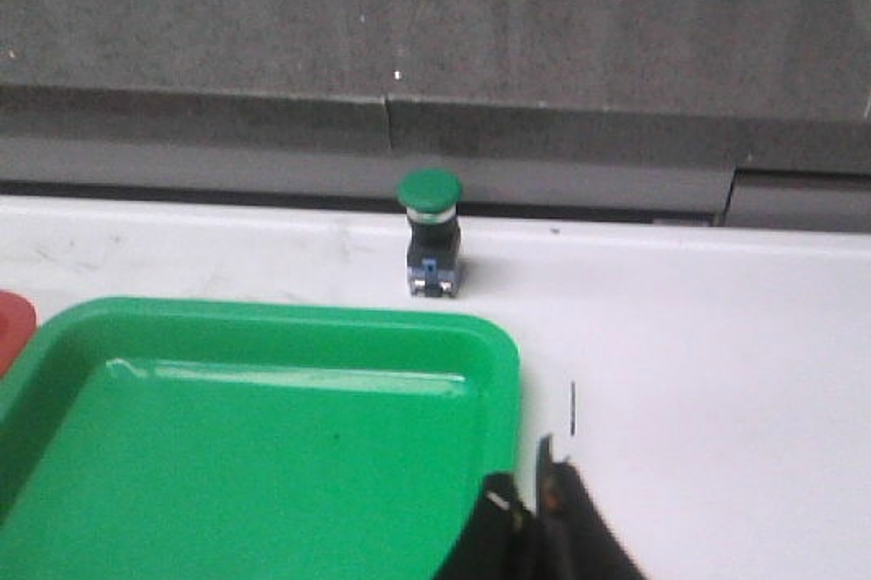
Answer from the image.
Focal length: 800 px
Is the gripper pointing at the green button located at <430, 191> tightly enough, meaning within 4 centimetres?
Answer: No.
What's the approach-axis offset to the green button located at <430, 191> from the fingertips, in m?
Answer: 0.36 metres.
